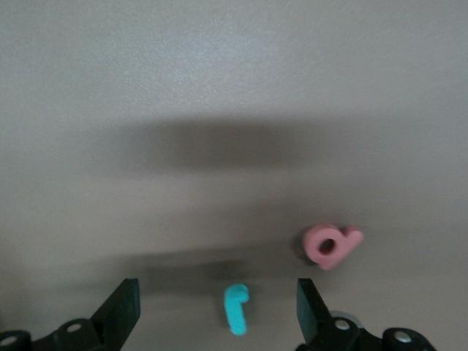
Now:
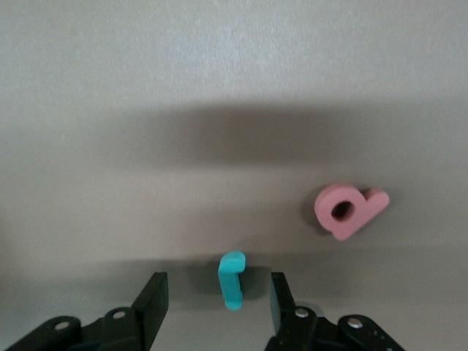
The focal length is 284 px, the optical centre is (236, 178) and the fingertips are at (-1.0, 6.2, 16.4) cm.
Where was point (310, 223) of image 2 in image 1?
[300, 256]
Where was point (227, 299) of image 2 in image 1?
[233, 325]
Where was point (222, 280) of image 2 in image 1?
[227, 307]
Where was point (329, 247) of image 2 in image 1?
[317, 276]
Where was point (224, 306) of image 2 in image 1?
[230, 331]
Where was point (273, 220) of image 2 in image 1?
[270, 255]
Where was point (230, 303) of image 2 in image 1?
[236, 329]
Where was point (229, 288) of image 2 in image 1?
[234, 315]
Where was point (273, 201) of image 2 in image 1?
[269, 240]
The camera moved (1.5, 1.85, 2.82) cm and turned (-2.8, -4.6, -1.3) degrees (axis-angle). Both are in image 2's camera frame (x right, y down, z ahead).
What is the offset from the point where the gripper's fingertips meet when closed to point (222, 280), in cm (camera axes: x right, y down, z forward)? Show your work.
Match in image 1: (227, 307)
Lens distortion: small
Corrected for the turn = (227, 307) rotated by (2.8, 4.6, 1.3) degrees = (247, 291)
Parallax in x = 247 - 222 = 25 px
Pixels from centre = 247 - 236 = 11 px
Depth = (focal length · move right - pixels from centre · move ahead) / parallax = (284 · 1.5 - 11 · 2.82) / 25 = (426 - 31.02) / 25 = 394.98 / 25 = 15.8 cm
Right of the camera = (x - centre x) · depth / focal length = (222 - 236) · 15.8 / 284 = -0.8 cm
Down from the camera = (y - centre y) · depth / focal length = (280 - 178) · 15.8 / 284 = 5.7 cm
Offset = (right, down, depth) - fingertips = (-0.8, 5.7, 15.8) - (-1.0, 6.2, 16.4) = (0.2, -0.5, -0.6) cm
Would the fingertips close on that exact spot? yes
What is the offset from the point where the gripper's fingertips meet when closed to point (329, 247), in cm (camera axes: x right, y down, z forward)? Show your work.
Match in image 1: (317, 276)
Lens distortion: small
Corrected for the turn = (317, 276) rotated by (2.8, 4.6, 1.3) degrees = (339, 265)
Parallax in y = 265 - 247 = 18 px
Pixels from centre = 265 - 178 = 87 px
Depth = (focal length · move down - pixels from centre · move ahead) / parallax = (284 · 1.85 - 87 · 2.82) / 18 = (525.4 - 245.34) / 18 = 280.06 / 18 = 15.6 cm
Right of the camera = (x - centre x) · depth / focal length = (329 - 236) · 15.6 / 284 = 5.1 cm
Down from the camera = (y - centre y) · depth / focal length = (247 - 178) · 15.6 / 284 = 3.8 cm
Offset = (right, down, depth) - fingertips = (5.1, 3.8, 15.6) - (-1.0, 6.2, 16.4) = (6.1, -2.4, -0.8) cm
Would the fingertips close on that exact spot? no
